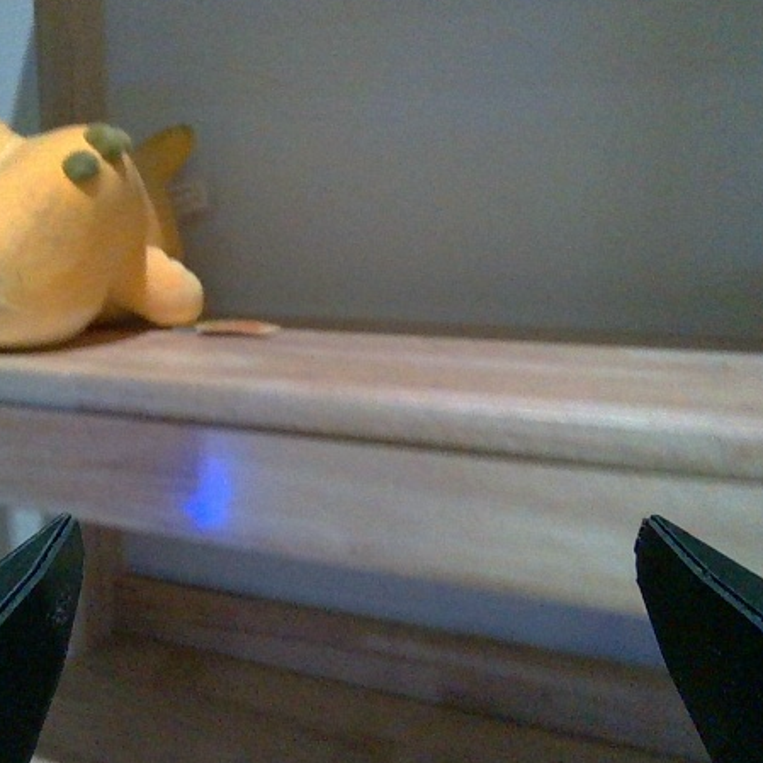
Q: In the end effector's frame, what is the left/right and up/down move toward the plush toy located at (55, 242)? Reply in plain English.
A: The alignment correction needed for the plush toy located at (55, 242) in the gripper frame is 0.141 m left and 0.043 m down.
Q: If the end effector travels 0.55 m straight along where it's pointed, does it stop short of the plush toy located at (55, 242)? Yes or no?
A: No
